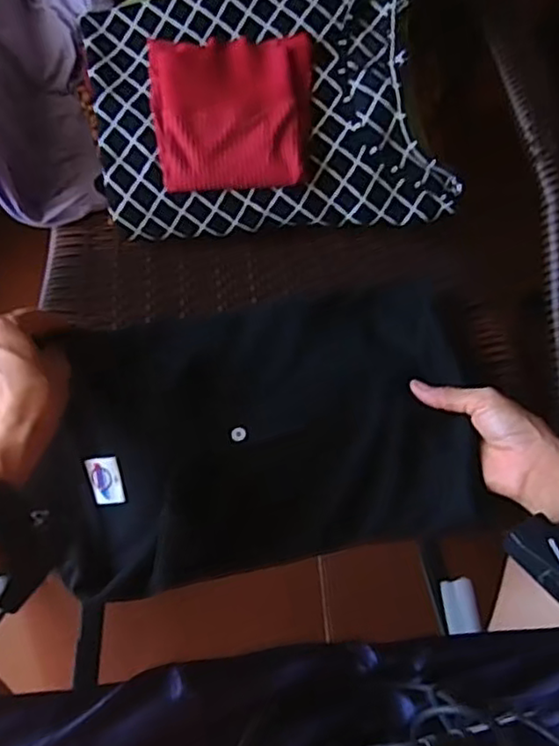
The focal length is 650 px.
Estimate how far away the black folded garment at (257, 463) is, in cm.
55.7
